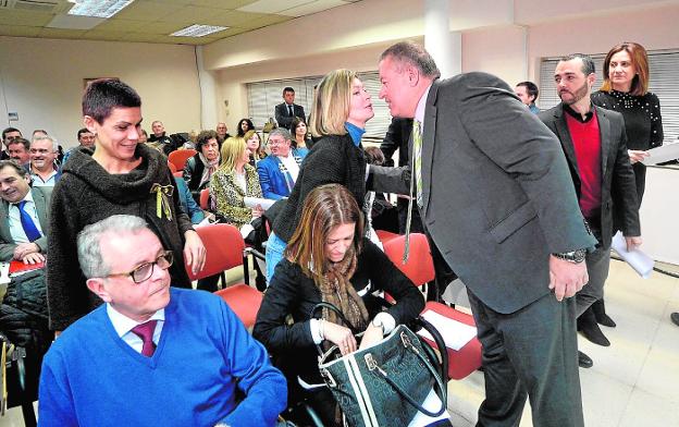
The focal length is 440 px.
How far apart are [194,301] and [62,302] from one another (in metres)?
0.52

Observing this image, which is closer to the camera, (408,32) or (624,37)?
(624,37)

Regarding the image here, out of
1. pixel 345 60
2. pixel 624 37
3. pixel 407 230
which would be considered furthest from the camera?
pixel 345 60

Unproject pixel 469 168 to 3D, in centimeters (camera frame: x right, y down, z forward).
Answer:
(41, -14, 136)

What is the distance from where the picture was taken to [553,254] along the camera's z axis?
1312mm

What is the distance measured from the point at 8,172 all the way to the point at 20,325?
4.13ft

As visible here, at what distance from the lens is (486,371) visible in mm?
1681

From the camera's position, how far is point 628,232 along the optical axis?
7.45 feet

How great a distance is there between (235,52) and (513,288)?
9.67m

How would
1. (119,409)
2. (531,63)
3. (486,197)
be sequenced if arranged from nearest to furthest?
1. (119,409)
2. (486,197)
3. (531,63)

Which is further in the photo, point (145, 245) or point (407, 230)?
point (407, 230)

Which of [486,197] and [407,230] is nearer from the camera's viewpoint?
[486,197]

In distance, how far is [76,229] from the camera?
1437mm

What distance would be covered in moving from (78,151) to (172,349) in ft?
2.67

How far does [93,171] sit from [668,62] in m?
5.09

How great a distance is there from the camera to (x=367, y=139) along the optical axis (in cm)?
765

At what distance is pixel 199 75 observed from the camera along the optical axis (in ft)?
37.6

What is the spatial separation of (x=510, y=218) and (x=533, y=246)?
125 mm

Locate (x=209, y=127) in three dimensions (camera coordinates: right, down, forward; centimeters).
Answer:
(-344, -226, 1154)

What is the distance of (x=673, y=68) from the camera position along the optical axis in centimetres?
424

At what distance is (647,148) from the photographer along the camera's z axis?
3.00 meters

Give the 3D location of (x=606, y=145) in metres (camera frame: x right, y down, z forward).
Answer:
(1.31, -0.33, 2.14)

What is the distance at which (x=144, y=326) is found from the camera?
1.15m
